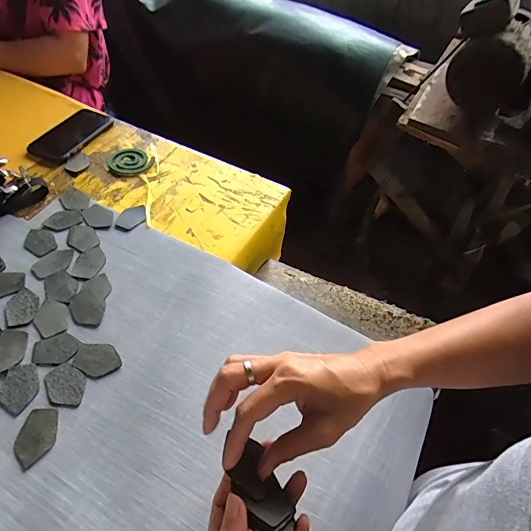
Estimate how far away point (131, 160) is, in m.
0.672
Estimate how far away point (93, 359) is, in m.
0.443
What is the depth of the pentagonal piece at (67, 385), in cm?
42.9
